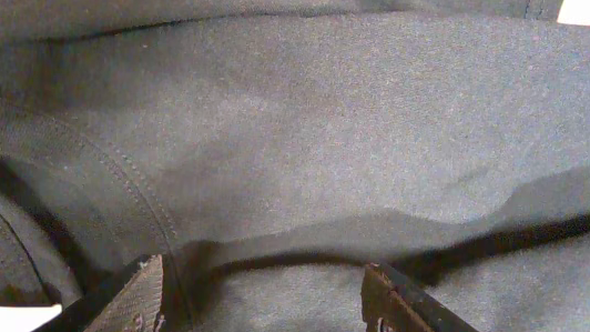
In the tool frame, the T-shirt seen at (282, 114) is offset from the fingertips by 0.8 cm to the right, 1.3 cm up and 8.3 cm forward.
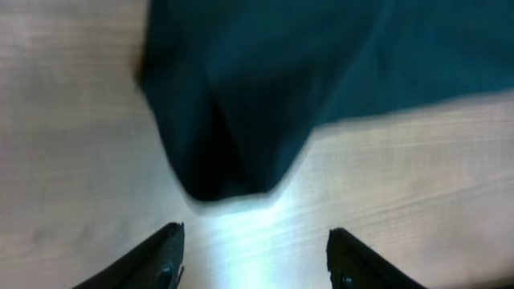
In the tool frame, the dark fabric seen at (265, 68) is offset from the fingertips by 0.6 cm to the right, 4.0 cm up and 11.3 cm forward.
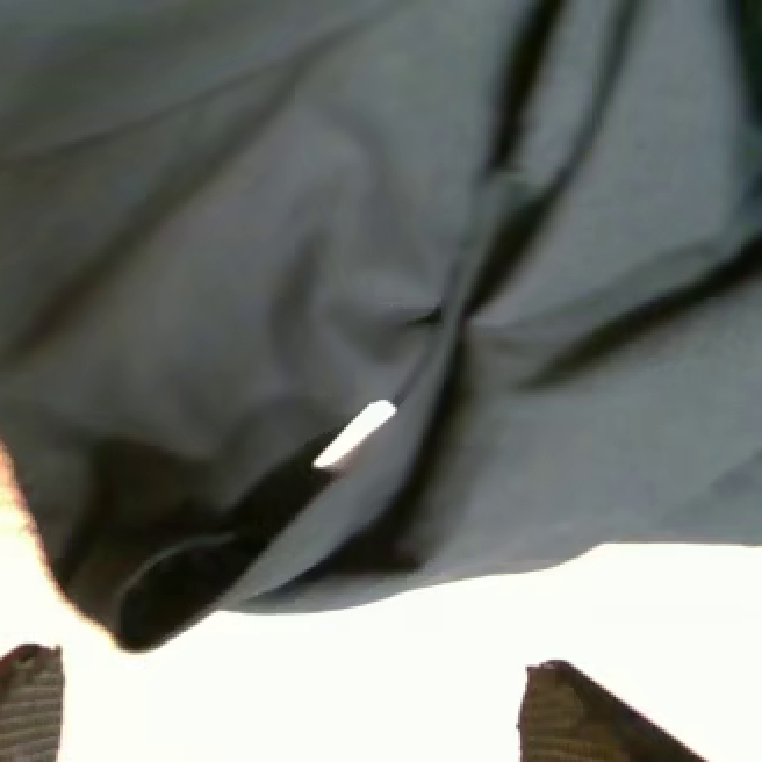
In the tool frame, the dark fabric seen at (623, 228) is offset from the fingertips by 9.6 cm to the right, 2.5 cm up and 15.3 cm forward.
